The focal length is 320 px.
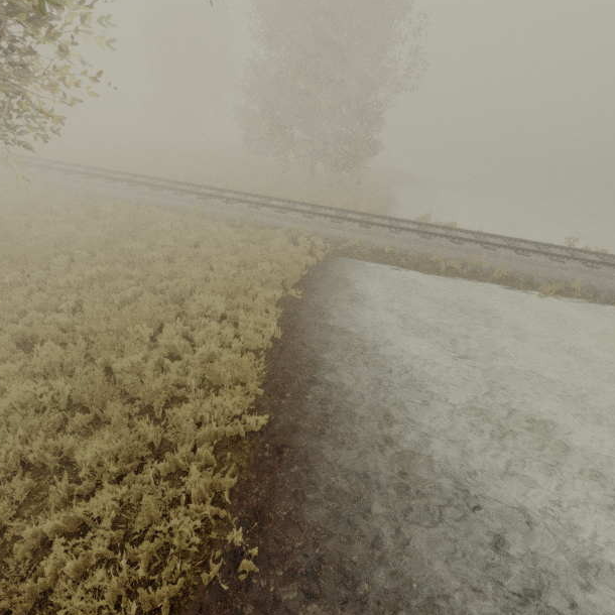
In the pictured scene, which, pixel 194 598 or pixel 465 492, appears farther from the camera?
pixel 465 492

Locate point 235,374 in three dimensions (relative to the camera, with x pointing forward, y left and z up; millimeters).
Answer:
(6585, 1469, -1359)

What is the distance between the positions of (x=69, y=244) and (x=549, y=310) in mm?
17807

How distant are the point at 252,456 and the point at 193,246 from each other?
9.55 meters

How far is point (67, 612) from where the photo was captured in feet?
11.8

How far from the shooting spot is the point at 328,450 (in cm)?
575

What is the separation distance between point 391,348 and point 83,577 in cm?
717

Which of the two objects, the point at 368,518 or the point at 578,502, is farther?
the point at 578,502

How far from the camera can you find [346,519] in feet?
15.8

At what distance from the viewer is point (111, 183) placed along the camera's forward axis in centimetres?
1703

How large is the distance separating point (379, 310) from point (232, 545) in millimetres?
7500

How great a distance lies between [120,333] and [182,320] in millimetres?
1421

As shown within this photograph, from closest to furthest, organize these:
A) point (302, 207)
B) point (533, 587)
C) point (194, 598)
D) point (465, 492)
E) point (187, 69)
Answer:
1. point (194, 598)
2. point (533, 587)
3. point (465, 492)
4. point (302, 207)
5. point (187, 69)

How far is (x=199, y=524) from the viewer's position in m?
4.06

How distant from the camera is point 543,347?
9905 mm

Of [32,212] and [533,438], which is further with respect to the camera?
[32,212]

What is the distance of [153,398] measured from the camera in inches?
237

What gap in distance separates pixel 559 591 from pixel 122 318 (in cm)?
896

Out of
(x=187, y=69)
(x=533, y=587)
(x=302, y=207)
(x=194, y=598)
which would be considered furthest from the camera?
(x=187, y=69)

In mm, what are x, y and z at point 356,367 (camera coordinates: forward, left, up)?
(7771, -1172, -1433)

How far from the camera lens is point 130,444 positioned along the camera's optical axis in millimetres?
4889
